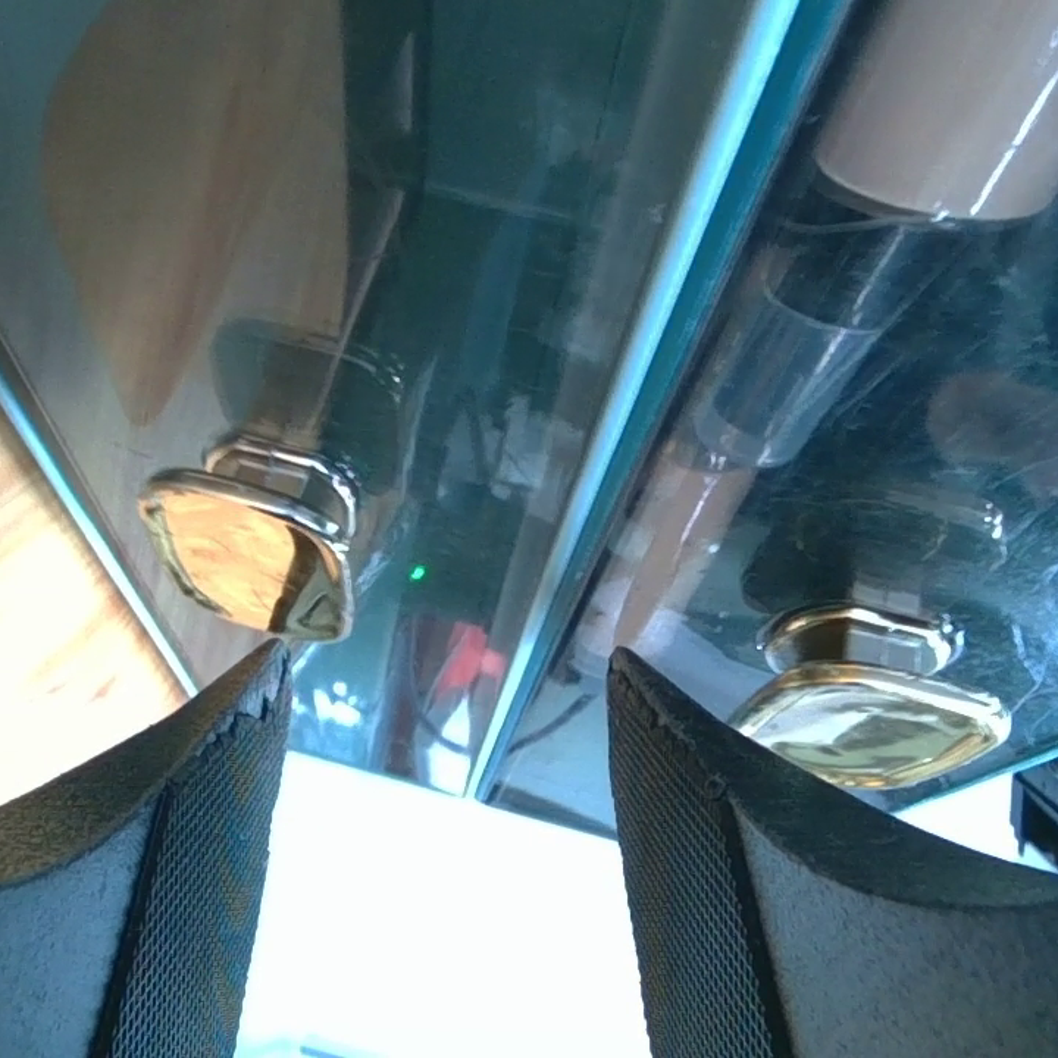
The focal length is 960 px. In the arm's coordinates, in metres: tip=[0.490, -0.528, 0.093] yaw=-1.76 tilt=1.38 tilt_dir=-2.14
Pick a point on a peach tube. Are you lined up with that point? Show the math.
Peach tube: pixel (980, 100)
Spot straight below the gripper: (16, 567)
Offset right in the picture: about 0.030 m
Offset up in the picture: about 0.093 m
Picture right, in the arm's axes = (cos(yaw), sin(yaw)) = (cos(-1.76), sin(-1.76)) = (-0.188, -0.982)
Picture up, in the arm's axes = (-sin(yaw), cos(yaw)) = (0.982, -0.188)
Move = offset right * picture right + offset up * picture up = 0.030 * (-0.188, -0.982) + 0.093 * (0.982, -0.188) = (0.086, -0.047) m
Target = tip + move = (0.490, -0.528) + (0.086, -0.047) = (0.576, -0.575) m
Length of the move = sqrt(0.086^2 + (-0.047)^2) = 0.098 m
Lined up (within 0.02 m)? 0.098 >= 0.02, so no
